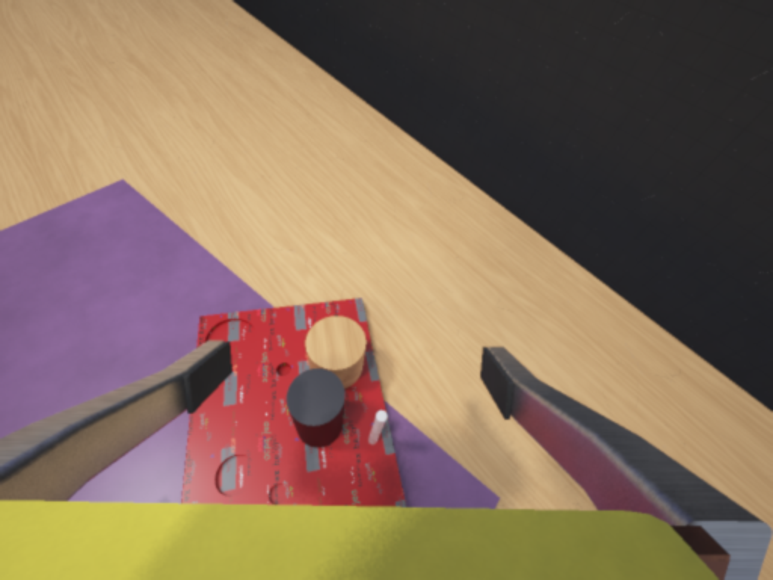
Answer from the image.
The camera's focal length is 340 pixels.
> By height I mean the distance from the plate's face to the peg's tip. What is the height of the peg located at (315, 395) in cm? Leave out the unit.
6.5
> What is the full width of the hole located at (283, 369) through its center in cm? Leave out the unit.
1.2
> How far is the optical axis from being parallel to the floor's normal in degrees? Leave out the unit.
36
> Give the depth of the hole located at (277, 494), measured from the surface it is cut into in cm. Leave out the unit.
0.4
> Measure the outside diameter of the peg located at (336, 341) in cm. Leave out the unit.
4.5
